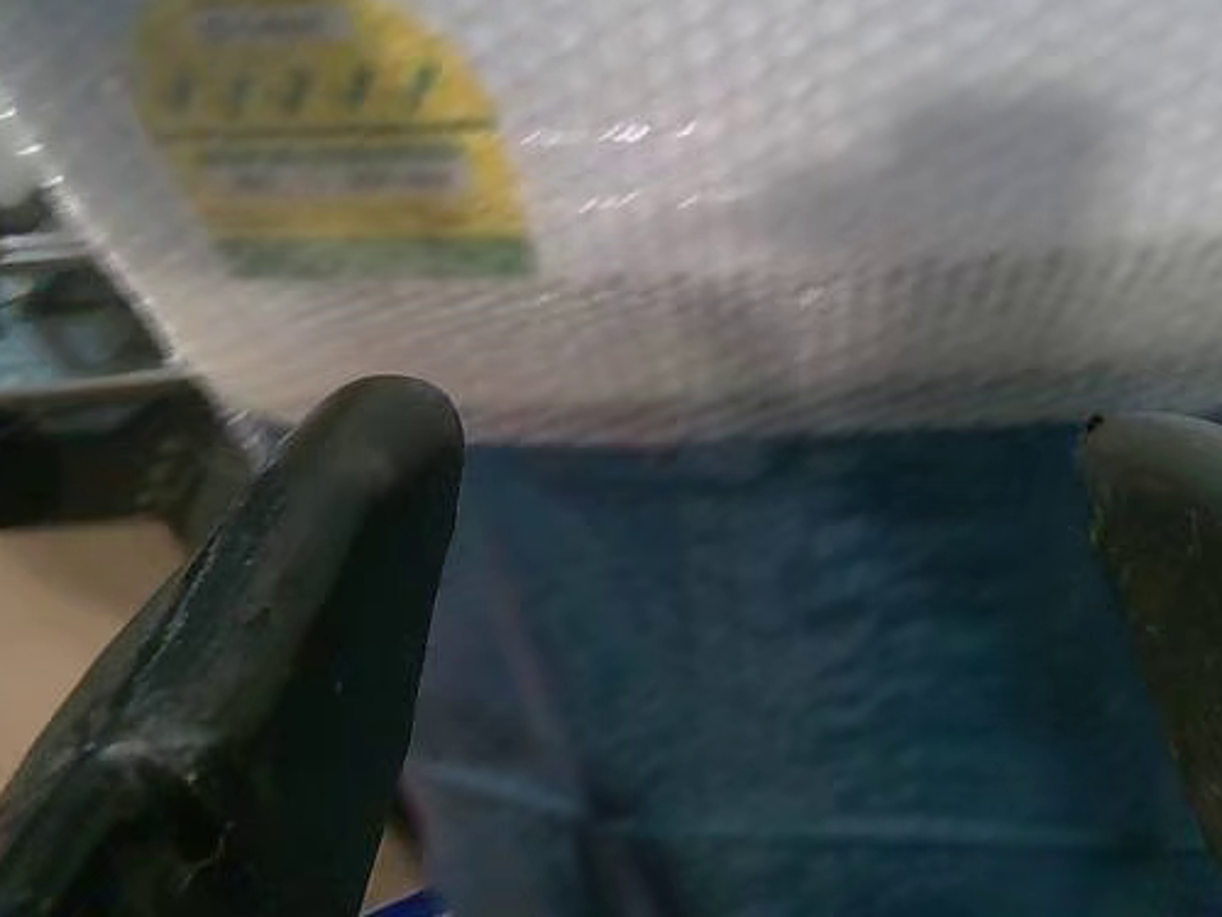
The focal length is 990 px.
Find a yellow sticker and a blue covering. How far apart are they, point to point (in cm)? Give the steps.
Yellow sticker: at (321, 125), depth ~ 21.1 cm
Blue covering: at (827, 673), depth ~ 33.7 cm
Offset across the image ~ 20.5 cm
Depth offset = 33.7 - 21.1 = 12.6 cm
Total distance = sqrt(offset across the image**2 + depth offset**2) = sqrt(20.5**2 + 12.6**2) = 24.1 cm
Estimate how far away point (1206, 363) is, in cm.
25.9
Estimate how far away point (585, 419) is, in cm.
27.8
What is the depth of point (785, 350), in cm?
25.3
